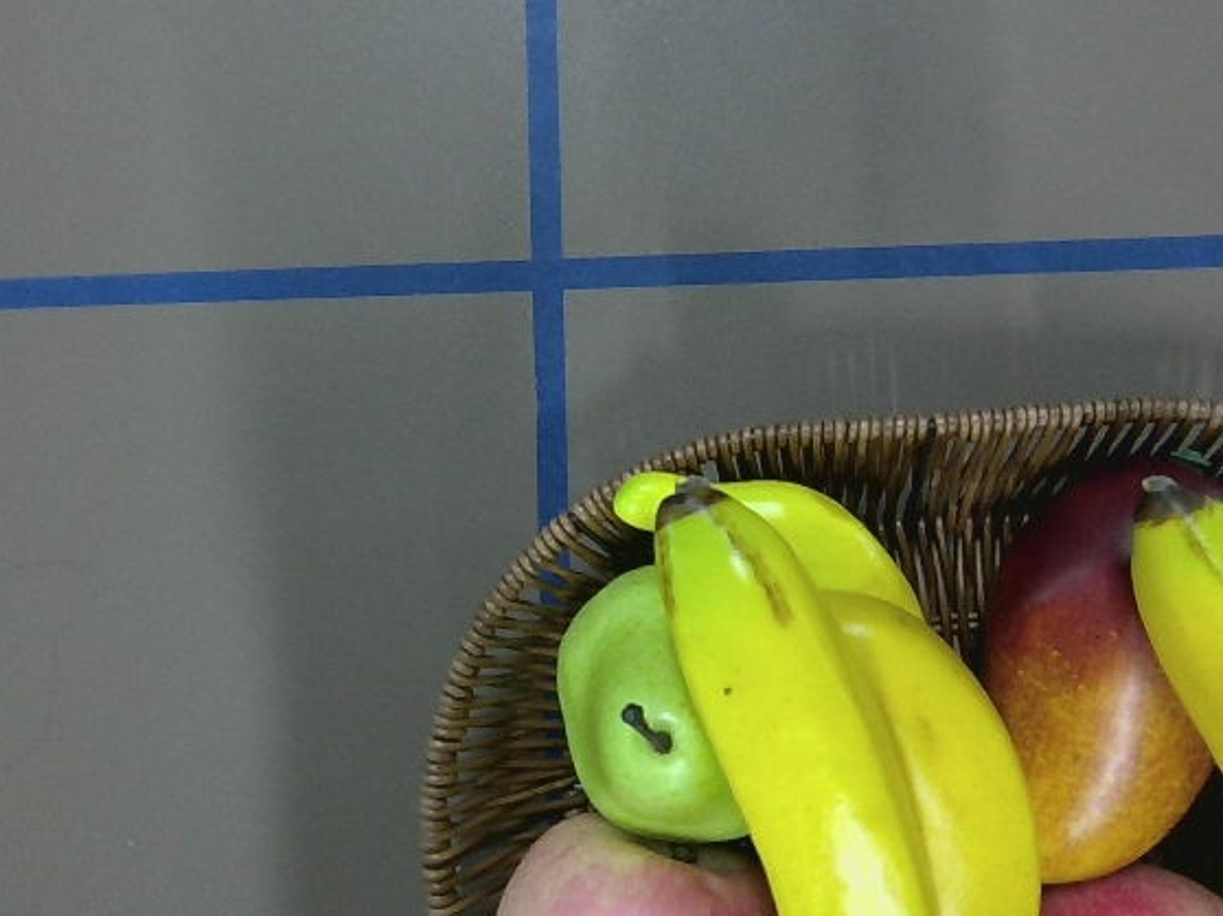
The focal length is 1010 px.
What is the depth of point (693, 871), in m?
0.262
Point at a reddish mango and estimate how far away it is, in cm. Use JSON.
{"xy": [1088, 676], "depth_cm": 25.7}
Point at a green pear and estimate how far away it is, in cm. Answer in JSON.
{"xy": [643, 708], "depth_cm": 23.2}
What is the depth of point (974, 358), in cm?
32.0
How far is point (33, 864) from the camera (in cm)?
34.0
